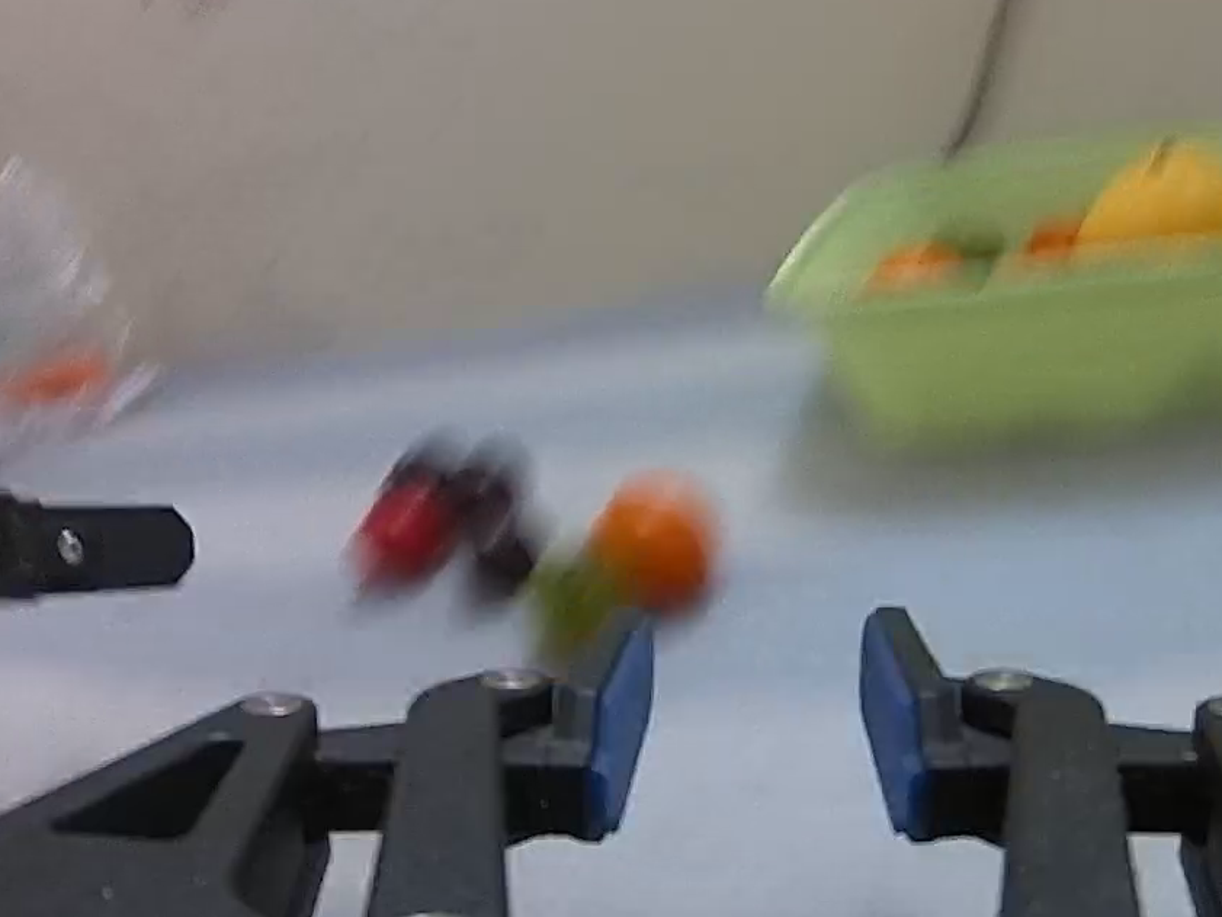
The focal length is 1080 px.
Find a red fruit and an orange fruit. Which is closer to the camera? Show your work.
Red fruit: at (401, 544), depth ~ 29.6 cm
Orange fruit: at (651, 536), depth ~ 25.4 cm
Depths: 25.4 < 29.6
Closer: orange fruit
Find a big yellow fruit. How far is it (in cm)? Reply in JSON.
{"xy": [1177, 189], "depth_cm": 30.5}
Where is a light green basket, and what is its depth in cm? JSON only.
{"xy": [1216, 327], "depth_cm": 25.7}
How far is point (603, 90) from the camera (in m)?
0.500
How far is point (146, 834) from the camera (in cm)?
6.9
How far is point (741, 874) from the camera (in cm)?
18.0
